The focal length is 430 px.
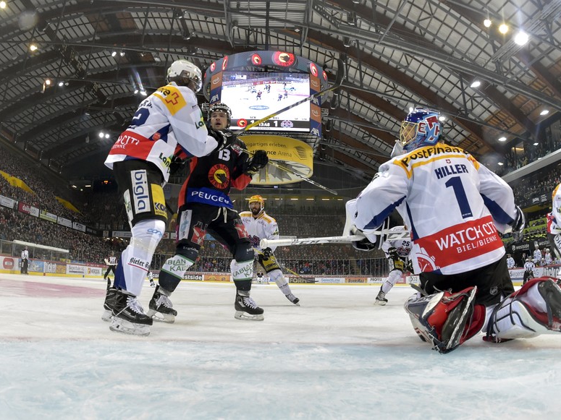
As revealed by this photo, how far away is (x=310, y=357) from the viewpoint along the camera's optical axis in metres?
1.85

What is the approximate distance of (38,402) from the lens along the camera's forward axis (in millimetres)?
1129

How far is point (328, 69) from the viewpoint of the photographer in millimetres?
23508

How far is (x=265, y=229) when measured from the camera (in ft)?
21.5

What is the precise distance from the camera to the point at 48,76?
2091 cm

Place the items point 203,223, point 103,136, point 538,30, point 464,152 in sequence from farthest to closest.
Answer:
point 103,136, point 538,30, point 203,223, point 464,152

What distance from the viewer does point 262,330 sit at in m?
2.92

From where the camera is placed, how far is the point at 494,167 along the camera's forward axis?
23.9 metres

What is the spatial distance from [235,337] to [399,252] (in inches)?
187

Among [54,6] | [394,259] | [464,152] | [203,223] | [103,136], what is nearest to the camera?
[464,152]

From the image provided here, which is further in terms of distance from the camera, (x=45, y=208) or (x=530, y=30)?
(x=45, y=208)

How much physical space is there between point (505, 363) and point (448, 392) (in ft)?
1.86

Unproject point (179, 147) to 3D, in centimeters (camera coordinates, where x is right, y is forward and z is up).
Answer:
(-75, 326, 47)

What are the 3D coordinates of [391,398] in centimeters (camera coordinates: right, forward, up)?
(32, 123, -54)

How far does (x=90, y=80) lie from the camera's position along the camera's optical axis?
830 inches

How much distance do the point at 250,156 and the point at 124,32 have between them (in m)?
20.9

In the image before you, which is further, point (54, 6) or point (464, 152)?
point (54, 6)

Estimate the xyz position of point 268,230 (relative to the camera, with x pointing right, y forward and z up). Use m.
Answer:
(-0.17, 6.58, -0.32)

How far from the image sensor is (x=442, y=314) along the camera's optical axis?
1.97m

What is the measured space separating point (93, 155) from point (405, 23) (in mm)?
29834

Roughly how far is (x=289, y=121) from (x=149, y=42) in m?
12.6

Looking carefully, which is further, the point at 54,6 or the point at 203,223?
the point at 54,6

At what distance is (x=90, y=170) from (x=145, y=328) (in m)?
39.2
